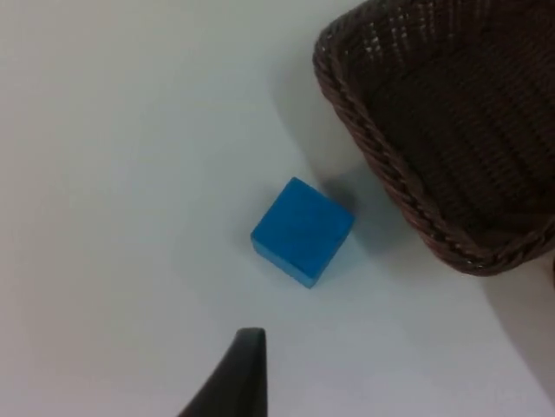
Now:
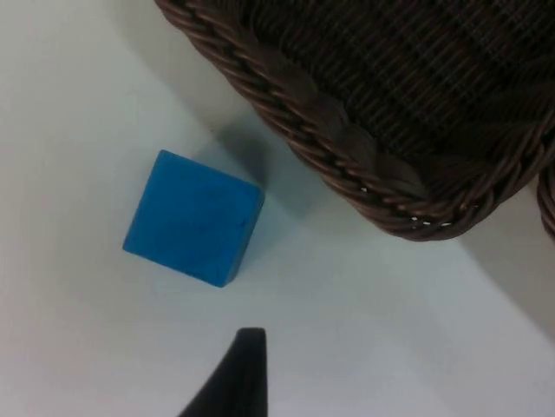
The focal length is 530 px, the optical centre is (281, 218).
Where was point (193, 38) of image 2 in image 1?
[338, 109]
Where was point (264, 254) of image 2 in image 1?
[338, 276]
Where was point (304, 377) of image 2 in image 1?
[349, 376]
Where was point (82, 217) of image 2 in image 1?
[213, 218]
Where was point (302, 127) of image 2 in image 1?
[398, 178]
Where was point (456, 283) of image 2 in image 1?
[481, 332]
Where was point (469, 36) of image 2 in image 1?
[520, 156]
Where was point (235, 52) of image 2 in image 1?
[363, 123]
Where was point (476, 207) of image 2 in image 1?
[509, 259]
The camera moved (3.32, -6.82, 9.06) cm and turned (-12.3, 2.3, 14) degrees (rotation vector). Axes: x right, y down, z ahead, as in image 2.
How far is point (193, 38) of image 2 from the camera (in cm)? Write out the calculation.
In image 1: (338, 109)
Lens distortion: small
With the camera's turn undone = (338, 109) rotated by (12.3, -2.3, -14) degrees = (276, -25)
Disparity in x = 276 - 193 = 83 px
Pixels from centre = 276 - 281 = -5 px
Depth = (focal length × move right - pixels from centre × move ahead) / disparity = (530 × 3.32 - (-5) × 9.06) / 83 = (1759.6 - (-45.3)) / 83 = 1804.9 / 83 = 21.7 cm
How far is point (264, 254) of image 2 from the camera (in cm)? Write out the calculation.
In image 1: (338, 276)
Lens distortion: small
With the camera's turn undone = (338, 276) rotated by (12.3, -2.3, -14) degrees = (315, 150)
Disparity in y = 150 - 254 = -104 px
Pixels from centre = 150 - 218 = -68 px
Depth = (focal length × move down - pixels from centre × move ahead) / disparity = (530 × (-6.82) - (-68) × 9.06) / (-104) = (-3614.6 - (-616.08)) / (-104) = -2998.52 / (-104) = 28.8 cm
